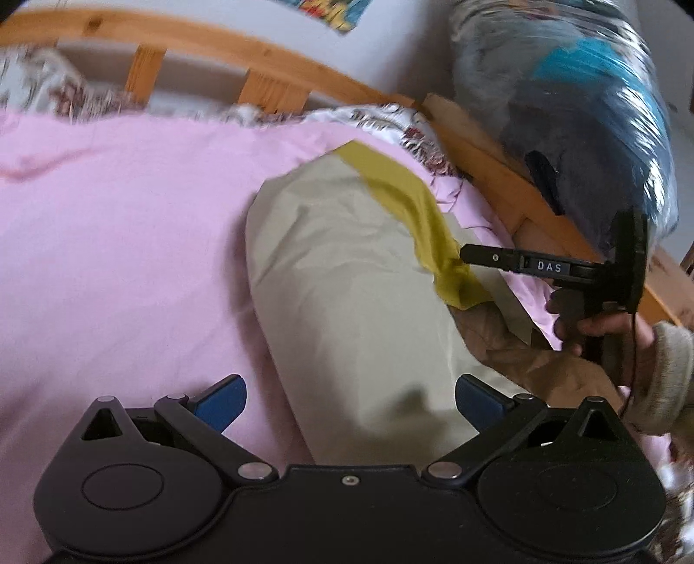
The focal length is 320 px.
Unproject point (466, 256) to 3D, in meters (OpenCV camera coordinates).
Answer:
(0.105, -0.041, 0.282)

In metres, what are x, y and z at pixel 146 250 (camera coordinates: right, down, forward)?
(-0.156, -0.038, 0.211)

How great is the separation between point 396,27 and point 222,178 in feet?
1.790

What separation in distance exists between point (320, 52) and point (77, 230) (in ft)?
1.785

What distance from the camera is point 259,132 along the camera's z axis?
0.386m

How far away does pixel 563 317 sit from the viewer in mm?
252

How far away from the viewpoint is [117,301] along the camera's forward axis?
169mm

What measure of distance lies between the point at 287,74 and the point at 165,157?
295mm

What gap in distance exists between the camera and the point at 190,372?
0.164 meters

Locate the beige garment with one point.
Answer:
(347, 277)

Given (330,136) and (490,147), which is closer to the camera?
(330,136)

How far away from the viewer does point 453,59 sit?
48.0 centimetres

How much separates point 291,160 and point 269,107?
204 mm

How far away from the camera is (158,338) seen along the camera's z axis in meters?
0.169

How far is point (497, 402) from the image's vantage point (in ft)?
0.331

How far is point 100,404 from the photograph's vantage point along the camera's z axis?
7.5cm

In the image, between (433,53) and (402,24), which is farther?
(433,53)

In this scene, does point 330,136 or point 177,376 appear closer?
point 177,376
